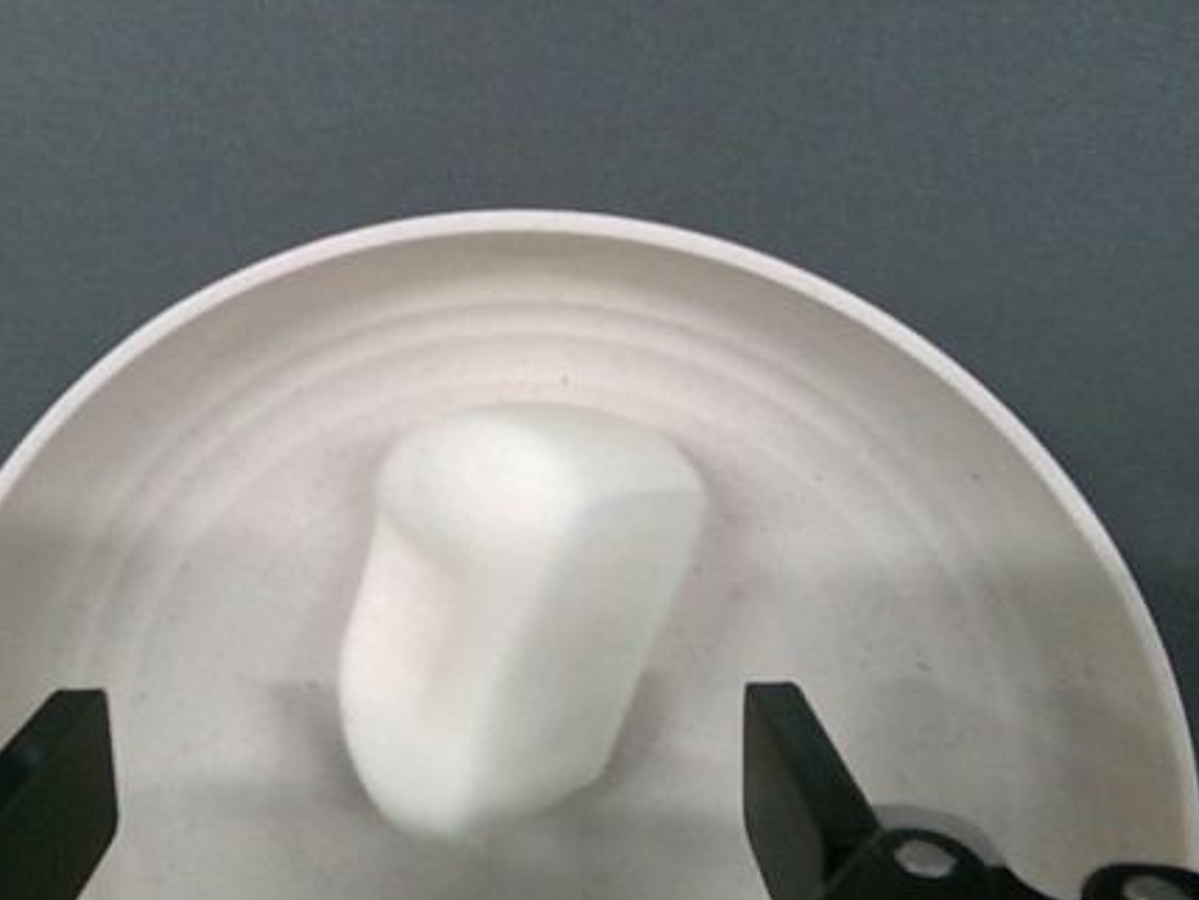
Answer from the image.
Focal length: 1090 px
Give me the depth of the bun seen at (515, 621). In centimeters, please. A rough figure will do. ~17 cm
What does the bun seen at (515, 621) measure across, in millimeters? ~50 mm
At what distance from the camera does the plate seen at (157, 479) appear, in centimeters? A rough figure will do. ~18 cm
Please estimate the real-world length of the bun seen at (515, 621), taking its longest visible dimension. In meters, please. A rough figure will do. ~0.07 m
